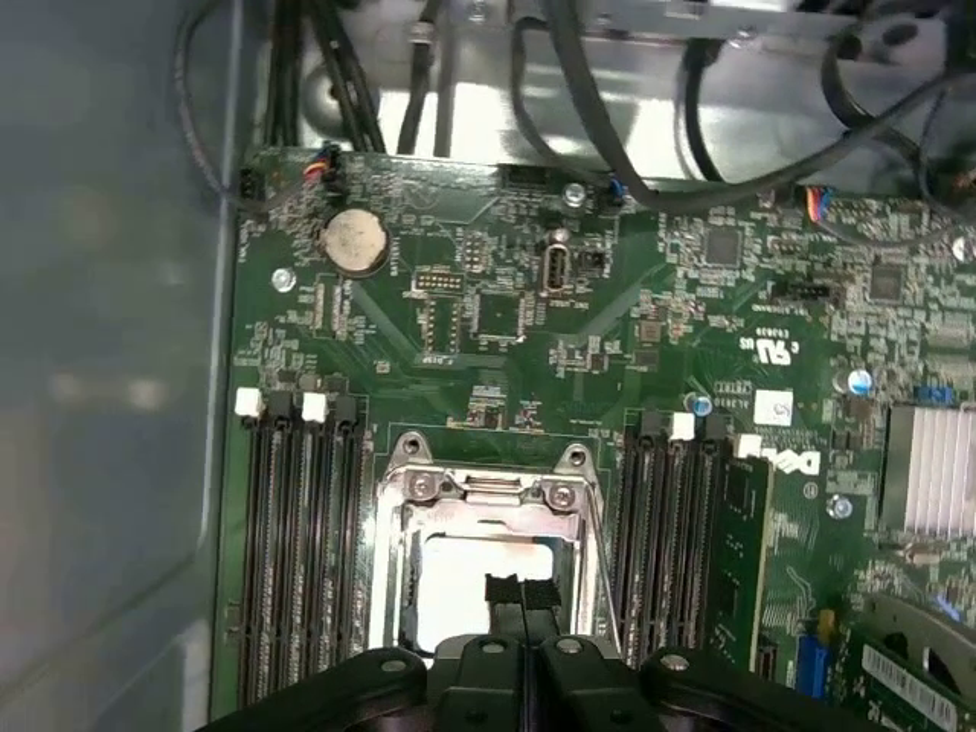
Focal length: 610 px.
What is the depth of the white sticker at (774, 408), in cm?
22.5
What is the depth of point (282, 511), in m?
0.204
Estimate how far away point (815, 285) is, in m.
0.200
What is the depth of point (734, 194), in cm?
19.7
